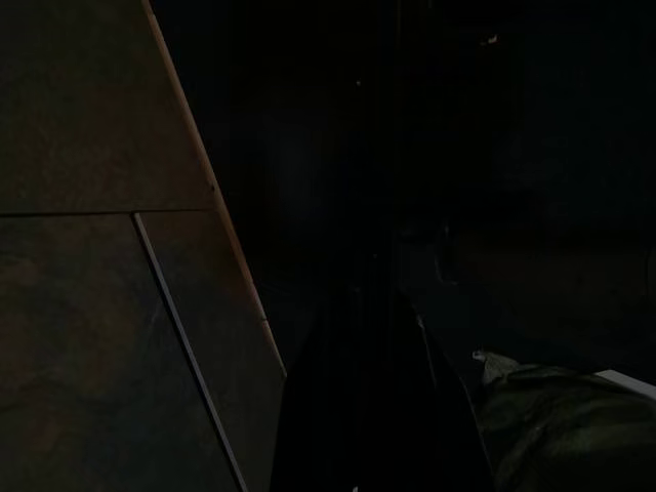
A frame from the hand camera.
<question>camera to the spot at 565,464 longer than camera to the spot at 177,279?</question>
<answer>Yes</answer>
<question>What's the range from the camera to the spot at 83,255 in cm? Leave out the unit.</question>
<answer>32.7</answer>
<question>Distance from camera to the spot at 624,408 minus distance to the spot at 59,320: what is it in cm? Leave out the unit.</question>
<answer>33.6</answer>
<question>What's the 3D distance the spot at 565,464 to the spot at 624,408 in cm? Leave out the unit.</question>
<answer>14.6</answer>
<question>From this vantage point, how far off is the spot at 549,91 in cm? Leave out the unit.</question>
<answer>65.1</answer>
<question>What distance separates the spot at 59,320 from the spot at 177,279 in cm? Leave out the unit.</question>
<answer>16.4</answer>
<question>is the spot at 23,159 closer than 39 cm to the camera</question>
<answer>Yes</answer>
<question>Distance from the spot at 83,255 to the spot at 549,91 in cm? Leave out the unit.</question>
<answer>68.0</answer>
